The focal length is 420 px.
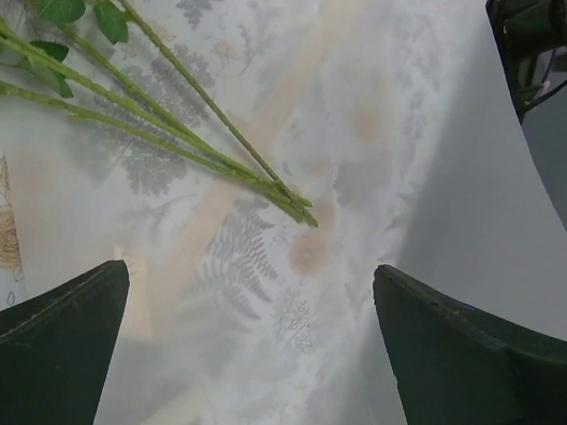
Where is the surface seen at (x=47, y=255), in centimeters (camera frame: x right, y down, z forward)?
(-15.7, 2.9, 26.8)

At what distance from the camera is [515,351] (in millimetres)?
76

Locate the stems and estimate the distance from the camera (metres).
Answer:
[187,137], 0.315 metres

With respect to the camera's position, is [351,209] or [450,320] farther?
[351,209]

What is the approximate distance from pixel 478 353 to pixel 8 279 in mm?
276

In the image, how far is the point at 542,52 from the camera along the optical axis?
1.826 feet

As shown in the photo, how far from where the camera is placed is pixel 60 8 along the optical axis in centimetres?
23.9

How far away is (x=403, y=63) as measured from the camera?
46.5 cm

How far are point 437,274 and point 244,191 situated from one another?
0.270 m

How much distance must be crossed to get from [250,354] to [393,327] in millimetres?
249

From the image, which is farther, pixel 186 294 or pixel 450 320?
pixel 186 294

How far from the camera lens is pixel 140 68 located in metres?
0.305

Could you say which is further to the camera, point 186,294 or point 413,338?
point 186,294

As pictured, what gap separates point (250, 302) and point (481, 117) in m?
0.387

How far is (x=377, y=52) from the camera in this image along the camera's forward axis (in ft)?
1.453

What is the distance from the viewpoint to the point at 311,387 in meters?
0.393

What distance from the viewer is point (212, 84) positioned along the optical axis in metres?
0.338

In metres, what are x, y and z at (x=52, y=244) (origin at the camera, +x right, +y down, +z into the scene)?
(-0.155, 0.021, 0.270)
